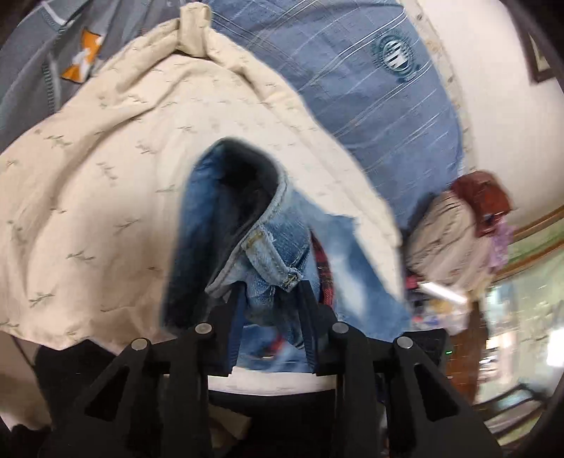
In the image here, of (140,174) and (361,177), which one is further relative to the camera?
(361,177)

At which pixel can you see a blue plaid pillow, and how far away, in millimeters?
(353, 70), 376 millimeters

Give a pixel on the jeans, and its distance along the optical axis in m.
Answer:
(279, 243), 0.112 m

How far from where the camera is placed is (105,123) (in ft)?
0.466

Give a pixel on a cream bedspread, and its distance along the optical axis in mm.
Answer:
(106, 183), 143 mm

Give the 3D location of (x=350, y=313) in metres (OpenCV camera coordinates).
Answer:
(0.128, 0.134, 0.328)

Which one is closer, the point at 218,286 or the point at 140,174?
the point at 218,286

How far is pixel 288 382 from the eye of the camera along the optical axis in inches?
9.24

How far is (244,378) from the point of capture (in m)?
0.200

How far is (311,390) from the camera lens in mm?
257

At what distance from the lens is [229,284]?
11.1 cm

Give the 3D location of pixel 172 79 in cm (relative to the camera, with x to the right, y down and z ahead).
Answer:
(-13.5, -20.6, 21.6)

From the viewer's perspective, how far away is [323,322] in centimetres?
8.4

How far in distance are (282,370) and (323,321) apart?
0.201 m

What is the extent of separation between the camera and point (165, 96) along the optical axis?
0.204m

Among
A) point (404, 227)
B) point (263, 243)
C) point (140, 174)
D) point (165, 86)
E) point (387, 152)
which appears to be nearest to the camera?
point (263, 243)

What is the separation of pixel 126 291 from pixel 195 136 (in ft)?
0.591

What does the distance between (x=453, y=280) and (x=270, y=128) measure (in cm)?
93.8

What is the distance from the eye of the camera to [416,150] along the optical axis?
0.526 meters

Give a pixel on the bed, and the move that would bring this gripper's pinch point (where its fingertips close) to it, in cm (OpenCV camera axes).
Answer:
(444, 240), offset (58.9, -0.8, 44.5)

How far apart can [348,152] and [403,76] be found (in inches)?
10.88
